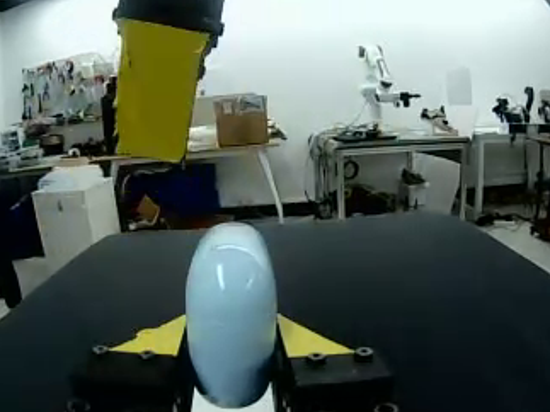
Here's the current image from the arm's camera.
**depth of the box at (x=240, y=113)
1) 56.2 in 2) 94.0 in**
2) 94.0 in

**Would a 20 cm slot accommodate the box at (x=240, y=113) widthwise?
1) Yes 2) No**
2) No

